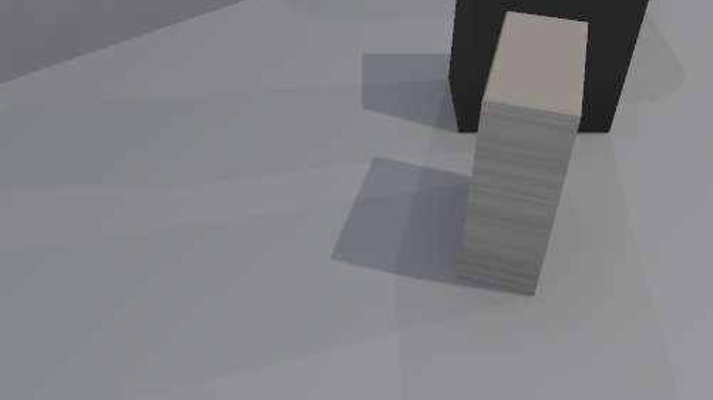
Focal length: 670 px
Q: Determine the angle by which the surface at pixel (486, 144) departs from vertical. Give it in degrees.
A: 0
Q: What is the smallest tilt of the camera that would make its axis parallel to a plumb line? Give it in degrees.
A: 46
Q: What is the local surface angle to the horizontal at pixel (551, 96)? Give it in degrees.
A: 0
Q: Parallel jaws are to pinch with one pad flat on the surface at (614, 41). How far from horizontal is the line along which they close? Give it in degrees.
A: 0
